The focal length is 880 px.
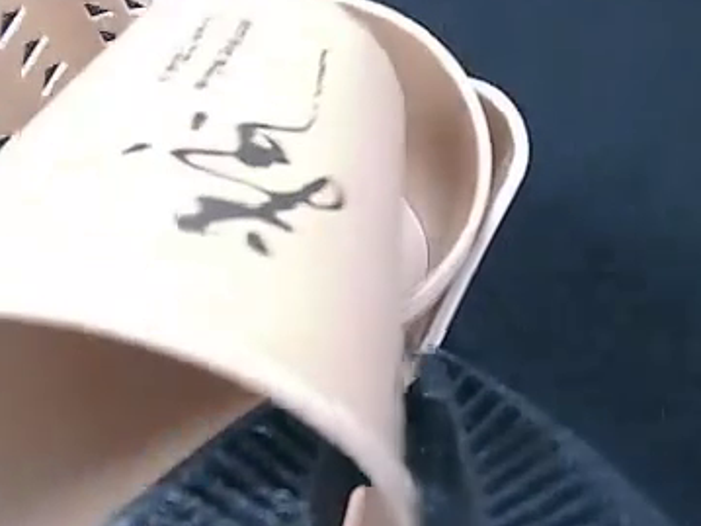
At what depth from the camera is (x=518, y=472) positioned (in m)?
0.103

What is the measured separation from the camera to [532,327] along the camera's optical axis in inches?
13.14

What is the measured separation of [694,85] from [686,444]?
14.7 centimetres

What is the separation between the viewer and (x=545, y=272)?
0.338 metres

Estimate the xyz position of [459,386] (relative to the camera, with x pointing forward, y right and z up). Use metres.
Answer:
(0.121, 0.015, -0.017)

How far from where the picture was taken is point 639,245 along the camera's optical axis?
33.8 centimetres

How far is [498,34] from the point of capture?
0.360m

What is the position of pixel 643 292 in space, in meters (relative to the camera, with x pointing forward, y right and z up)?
(0.334, 0.114, -0.012)

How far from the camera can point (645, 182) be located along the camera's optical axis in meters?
0.343

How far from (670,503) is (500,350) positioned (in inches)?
3.32

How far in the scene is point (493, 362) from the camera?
0.332 metres

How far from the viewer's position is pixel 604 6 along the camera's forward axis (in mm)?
360

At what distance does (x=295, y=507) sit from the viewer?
100 mm

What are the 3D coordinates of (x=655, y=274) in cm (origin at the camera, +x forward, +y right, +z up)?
(33.5, 12.0, -0.5)
